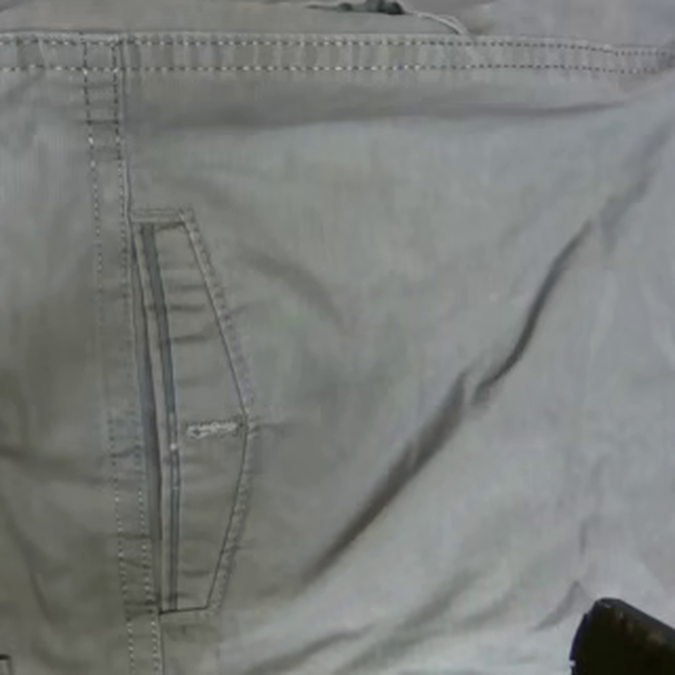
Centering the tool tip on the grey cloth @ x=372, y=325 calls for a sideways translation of 4 centimeters to the right.
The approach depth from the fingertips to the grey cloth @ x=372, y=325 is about 16 centimeters.
